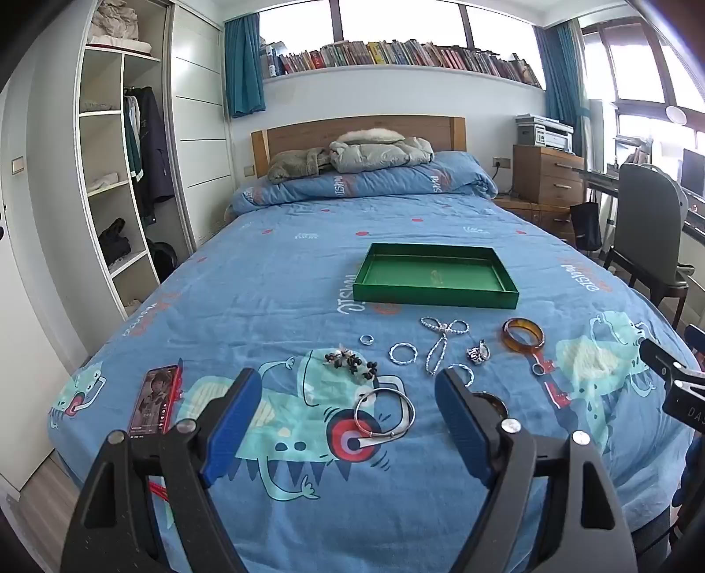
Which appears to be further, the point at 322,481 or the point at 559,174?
the point at 559,174

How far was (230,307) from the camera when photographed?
523 millimetres

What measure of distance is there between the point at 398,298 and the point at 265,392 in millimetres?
269

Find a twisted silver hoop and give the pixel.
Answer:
[403,353]

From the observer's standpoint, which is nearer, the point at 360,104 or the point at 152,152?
the point at 152,152

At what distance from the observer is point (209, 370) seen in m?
0.375

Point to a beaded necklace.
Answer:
(440, 342)

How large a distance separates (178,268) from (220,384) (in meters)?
0.691

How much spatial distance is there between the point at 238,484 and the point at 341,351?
0.732 ft

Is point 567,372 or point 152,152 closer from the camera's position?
point 567,372

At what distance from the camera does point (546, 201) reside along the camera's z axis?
1491mm

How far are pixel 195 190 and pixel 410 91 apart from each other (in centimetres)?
163.7

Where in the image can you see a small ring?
(367,338)

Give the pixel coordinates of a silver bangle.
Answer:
(384,413)

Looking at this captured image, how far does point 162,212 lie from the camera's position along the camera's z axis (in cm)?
129.5

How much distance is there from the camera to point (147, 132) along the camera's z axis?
3.057 feet

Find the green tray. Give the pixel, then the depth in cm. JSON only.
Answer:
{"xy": [434, 294], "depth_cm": 44.6}

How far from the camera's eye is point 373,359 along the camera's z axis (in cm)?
37.2

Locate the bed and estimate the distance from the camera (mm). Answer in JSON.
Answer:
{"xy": [273, 273], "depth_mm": 636}

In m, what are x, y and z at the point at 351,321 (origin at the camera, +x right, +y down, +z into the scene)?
(0.004, 0.039, 0.444)

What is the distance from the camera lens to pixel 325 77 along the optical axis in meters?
1.494

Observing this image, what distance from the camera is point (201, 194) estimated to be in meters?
1.452

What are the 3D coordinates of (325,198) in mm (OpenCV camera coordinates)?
(-133, -570, 1486)
